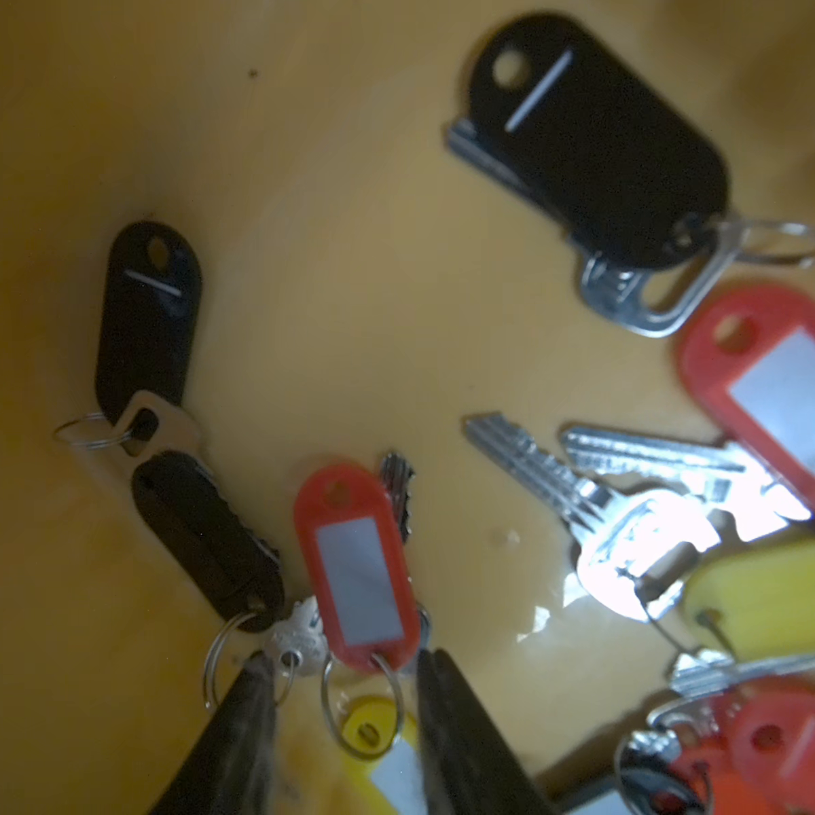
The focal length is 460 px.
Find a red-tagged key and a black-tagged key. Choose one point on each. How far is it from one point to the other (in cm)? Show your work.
Red-tagged key: at (348, 530), depth ~ 10.1 cm
Black-tagged key: at (230, 562), depth ~ 10.7 cm
Gap in the image plane ~ 2.9 cm
Depth gap = 10.7 - 10.1 = 0.6 cm
Total distance = sqrt(gap in the image plane**2 + depth gap**2) = sqrt(2.9**2 + 0.6**2) = 3.0 cm
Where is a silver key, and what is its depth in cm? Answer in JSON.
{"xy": [724, 477], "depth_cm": 8.8}
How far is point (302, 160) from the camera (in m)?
0.091
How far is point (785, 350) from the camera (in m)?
0.079
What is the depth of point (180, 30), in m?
0.091
